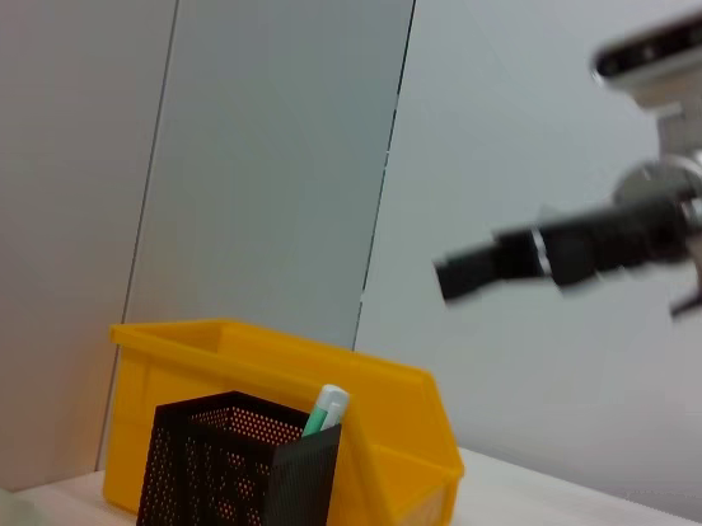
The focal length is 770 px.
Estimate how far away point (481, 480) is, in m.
0.734
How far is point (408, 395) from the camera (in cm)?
55.3
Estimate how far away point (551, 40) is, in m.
0.857
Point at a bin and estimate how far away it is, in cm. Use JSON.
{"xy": [398, 472], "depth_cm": 54.6}
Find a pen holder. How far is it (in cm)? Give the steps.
Pixel: (229, 461)
Endpoints: (148, 459), (336, 459)
Size in the image = 336 - 148 = 188 px
Actual size ≈ 9.6 cm
Depth = focal length · actual size / size in the image = 770 · 9.6 / 188 = 39.3 cm
